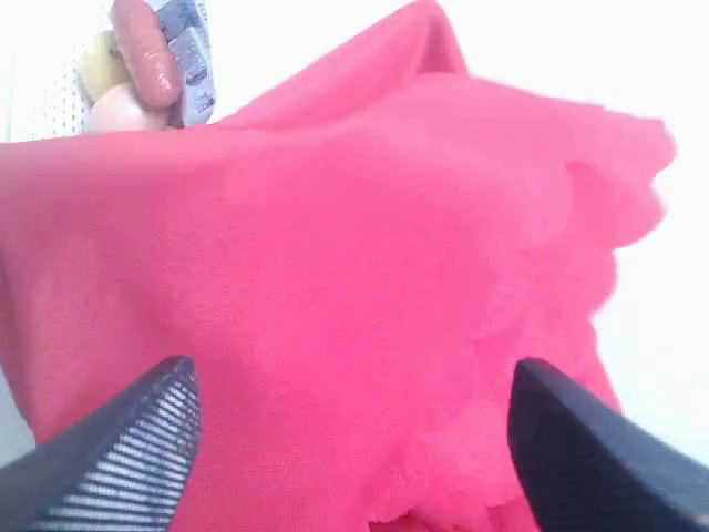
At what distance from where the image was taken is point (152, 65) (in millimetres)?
335

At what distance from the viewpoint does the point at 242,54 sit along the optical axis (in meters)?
0.345

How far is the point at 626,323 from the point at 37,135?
360mm

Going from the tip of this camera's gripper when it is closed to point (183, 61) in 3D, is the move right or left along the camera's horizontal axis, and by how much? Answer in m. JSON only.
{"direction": "left", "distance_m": 0.109}

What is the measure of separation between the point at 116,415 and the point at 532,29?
32.1 centimetres

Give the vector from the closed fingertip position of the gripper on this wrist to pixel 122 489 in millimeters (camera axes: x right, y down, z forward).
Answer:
(-36, 3, -37)

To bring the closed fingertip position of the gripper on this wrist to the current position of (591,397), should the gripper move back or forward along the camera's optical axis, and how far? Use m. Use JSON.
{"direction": "back", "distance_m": 0.022}

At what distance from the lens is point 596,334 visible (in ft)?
0.893

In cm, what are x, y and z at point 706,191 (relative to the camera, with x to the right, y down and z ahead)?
(17.6, -2.6, 27.4)

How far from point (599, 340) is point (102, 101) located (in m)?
0.328

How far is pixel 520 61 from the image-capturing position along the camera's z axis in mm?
326

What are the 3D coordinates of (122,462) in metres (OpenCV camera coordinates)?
(-0.035, 0.033, 0.083)

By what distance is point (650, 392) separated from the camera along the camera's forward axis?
0.856ft

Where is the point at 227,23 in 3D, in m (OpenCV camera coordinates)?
(-0.078, -0.138, 0.345)

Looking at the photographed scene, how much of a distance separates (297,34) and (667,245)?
0.891ft

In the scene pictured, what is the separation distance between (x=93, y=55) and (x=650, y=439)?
39.5 centimetres

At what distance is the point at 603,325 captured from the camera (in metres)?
0.274

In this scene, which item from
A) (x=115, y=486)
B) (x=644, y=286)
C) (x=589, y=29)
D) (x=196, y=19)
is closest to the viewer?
(x=115, y=486)

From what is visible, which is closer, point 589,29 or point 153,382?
point 153,382

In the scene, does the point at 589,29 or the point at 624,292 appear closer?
the point at 624,292

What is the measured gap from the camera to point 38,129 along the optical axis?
35.2 centimetres

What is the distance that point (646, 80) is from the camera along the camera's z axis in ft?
0.976

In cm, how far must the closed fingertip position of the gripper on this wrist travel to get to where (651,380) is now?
20.2

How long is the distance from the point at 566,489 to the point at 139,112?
334mm

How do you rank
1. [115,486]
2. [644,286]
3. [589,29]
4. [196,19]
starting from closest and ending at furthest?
1. [115,486]
2. [644,286]
3. [589,29]
4. [196,19]

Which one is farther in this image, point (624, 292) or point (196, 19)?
point (196, 19)

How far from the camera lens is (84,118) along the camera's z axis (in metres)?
0.392
